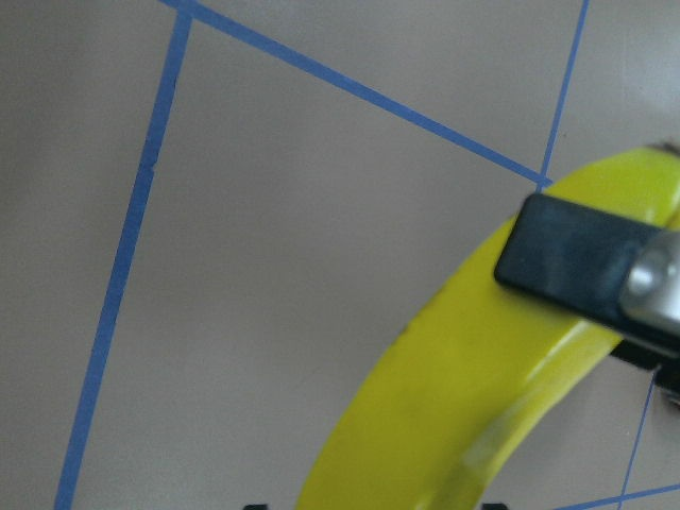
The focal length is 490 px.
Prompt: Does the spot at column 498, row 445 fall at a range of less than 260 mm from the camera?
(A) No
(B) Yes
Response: B

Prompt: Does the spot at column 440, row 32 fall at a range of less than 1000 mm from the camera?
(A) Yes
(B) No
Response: A

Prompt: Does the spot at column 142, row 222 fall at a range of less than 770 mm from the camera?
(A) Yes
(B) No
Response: A

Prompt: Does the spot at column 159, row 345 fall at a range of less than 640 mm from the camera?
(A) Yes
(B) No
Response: A

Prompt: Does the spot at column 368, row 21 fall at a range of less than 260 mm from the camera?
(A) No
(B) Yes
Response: A

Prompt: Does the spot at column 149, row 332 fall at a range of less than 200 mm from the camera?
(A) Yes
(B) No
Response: B

